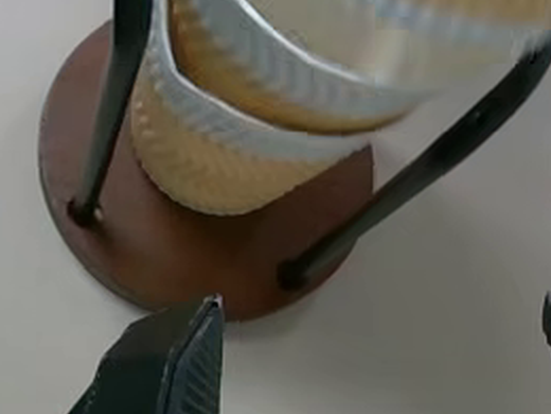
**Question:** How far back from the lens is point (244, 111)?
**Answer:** 18.0 cm

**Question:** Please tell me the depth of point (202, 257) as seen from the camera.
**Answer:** 25.2 cm

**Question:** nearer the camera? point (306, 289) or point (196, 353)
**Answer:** Point (196, 353)

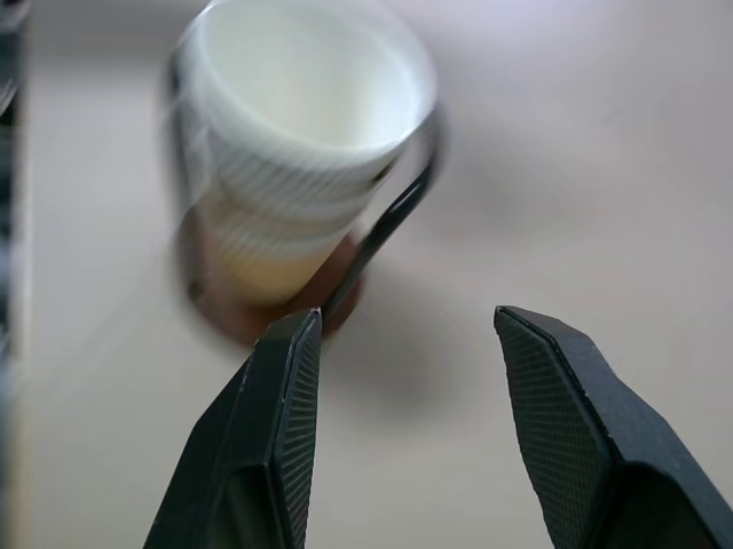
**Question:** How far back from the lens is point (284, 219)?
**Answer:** 15.3 cm

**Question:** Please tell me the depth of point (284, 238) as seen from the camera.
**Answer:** 16.8 cm

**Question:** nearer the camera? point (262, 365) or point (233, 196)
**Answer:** Point (262, 365)

